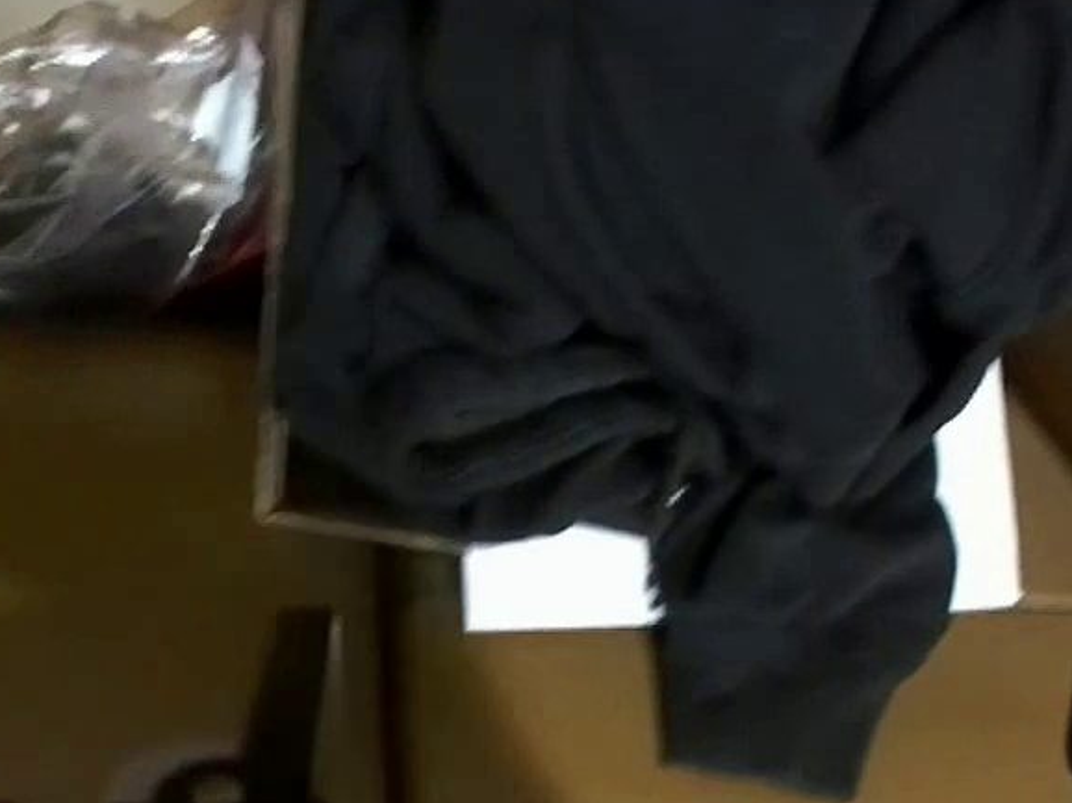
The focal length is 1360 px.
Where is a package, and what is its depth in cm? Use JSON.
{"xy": [62, 199], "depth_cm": 64.0}
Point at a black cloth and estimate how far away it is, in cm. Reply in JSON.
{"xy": [755, 125], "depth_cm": 38.8}
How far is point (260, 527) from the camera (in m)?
0.574
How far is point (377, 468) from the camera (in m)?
0.496
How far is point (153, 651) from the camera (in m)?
0.515
